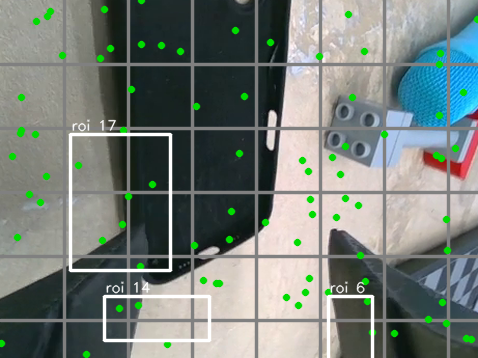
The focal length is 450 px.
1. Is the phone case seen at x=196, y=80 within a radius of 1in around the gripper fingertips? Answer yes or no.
No
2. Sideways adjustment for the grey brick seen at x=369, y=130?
Right by 2.6in
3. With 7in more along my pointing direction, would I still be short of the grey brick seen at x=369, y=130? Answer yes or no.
No
